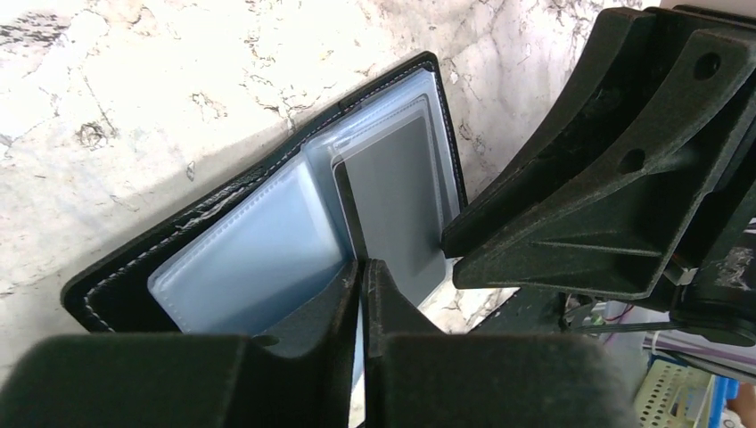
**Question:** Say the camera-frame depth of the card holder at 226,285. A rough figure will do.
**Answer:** Approx. 118 mm

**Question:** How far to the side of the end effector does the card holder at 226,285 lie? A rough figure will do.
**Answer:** Left by 41 mm

